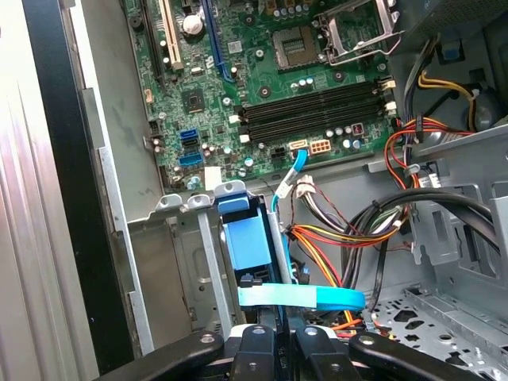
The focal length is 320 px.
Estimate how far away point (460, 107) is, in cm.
32.1
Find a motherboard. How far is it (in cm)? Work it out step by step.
Location: (246, 87)
Edge pixels: (144, 99), (383, 54)
Size in the image = √((383 − 144)² + (99 − 54)²) = 243 px
Real size ≈ 24.3 cm
Distance = focal length × real size ÷ size in the image = 320 × 24.3 ÷ 243 = 32.0 cm
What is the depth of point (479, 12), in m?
0.270
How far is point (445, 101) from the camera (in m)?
0.322
